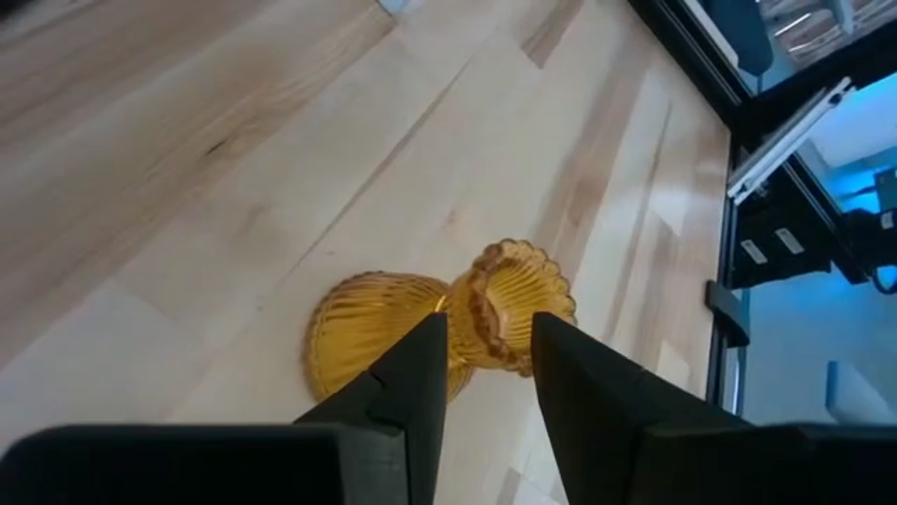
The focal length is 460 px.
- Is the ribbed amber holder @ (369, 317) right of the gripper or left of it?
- left
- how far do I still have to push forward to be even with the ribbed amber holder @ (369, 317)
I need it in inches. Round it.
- approx. 3 inches
